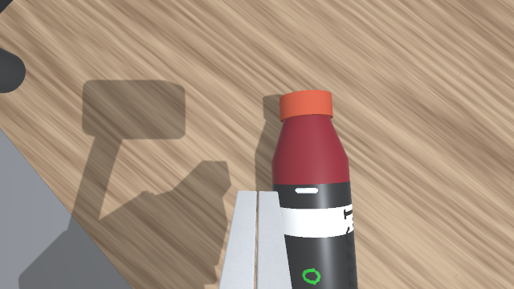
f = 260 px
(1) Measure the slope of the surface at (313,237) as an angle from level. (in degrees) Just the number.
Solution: 12
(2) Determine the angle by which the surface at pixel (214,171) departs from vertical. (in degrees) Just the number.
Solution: 90
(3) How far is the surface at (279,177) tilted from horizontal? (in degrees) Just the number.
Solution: 60
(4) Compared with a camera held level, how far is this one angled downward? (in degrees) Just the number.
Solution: 85
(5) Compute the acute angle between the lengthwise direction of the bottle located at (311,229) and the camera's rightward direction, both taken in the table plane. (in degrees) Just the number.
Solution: 88
